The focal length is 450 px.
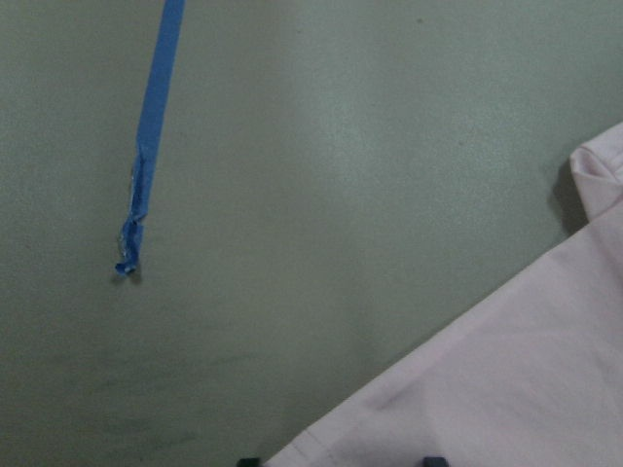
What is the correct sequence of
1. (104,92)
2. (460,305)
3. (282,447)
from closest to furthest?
(282,447), (460,305), (104,92)

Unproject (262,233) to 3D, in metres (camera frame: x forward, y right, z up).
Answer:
(0.182, -0.020, 0.001)

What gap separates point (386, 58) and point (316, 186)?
77 millimetres

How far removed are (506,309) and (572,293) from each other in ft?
0.097

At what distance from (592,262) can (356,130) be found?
113 millimetres

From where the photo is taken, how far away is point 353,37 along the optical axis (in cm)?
22.1

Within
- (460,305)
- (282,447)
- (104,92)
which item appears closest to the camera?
(282,447)

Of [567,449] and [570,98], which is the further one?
[570,98]

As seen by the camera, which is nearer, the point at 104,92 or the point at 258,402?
the point at 258,402

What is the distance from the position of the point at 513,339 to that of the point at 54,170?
0.195 m

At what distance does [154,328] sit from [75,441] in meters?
0.044

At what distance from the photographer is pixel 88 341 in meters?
0.163

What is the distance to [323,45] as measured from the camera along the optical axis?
0.218m

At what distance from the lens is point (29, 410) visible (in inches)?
6.06

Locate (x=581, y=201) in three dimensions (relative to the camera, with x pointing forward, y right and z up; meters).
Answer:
(0.197, 0.118, 0.015)

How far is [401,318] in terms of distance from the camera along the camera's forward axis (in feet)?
0.570

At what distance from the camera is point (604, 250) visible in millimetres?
189

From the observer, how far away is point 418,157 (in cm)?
20.0

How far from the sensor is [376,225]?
0.187 meters

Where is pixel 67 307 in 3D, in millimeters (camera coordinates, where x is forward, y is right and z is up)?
(167, -90, -26)

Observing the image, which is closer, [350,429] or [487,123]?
[350,429]

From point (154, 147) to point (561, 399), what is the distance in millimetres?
189

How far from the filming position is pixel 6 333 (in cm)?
16.2
